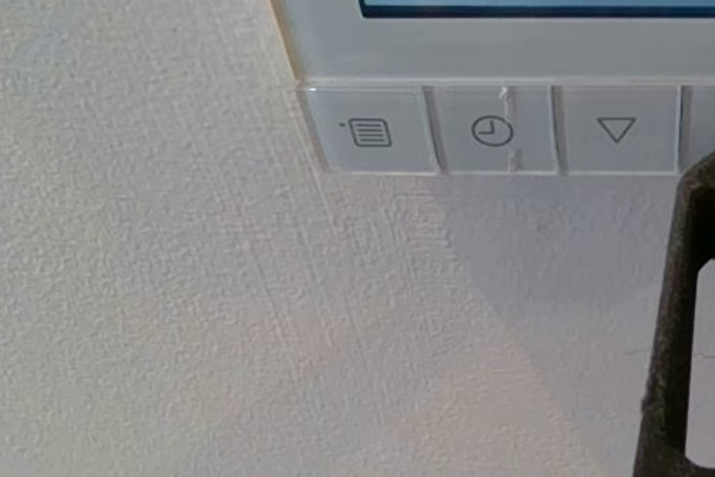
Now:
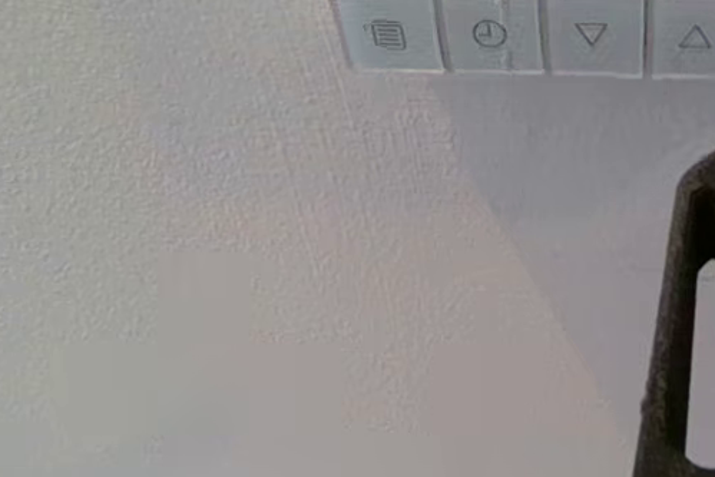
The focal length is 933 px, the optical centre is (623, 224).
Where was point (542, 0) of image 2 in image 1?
[556, 92]
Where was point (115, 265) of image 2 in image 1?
[65, 371]
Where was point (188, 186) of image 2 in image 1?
[144, 287]
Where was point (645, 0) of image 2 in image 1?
[682, 90]
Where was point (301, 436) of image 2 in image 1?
out of view
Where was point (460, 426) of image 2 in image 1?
out of view
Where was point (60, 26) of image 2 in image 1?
out of view
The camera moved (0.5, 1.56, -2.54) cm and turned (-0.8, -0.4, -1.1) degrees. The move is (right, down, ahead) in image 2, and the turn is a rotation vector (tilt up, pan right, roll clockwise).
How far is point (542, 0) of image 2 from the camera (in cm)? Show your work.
Same point in image 1: (556, 92)
Lens distortion: small
With the camera's turn undone = (556, 92) rotated by (0.8, 0.4, 1.1) degrees = (565, 78)
Parallax in y = 78 - 0 = 78 px
Pixels from centre = 78 - 224 = -146 px
Depth = (focal length · move down - pixels from centre · move ahead) / parallax = (933 · 1.56 - (-146) · (-2.54)) / 78 = (1455.48 - 370.84) / 78 = 1084.64 / 78 = 13.9 cm
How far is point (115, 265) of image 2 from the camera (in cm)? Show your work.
Same point in image 1: (65, 371)
Lens distortion: small
With the camera's turn undone = (65, 371) rotated by (0.8, 0.4, 1.1) degrees = (72, 346)
Parallax in y = 346 - 265 = 81 px
Pixels from centre = 346 - 224 = 122 px
Depth = (focal length · move down - pixels from centre · move ahead) / parallax = (933 · 1.56 - 122 · (-2.54)) / 81 = (1455.48 - (-309.88)) / 81 = 1765.36 / 81 = 21.8 cm
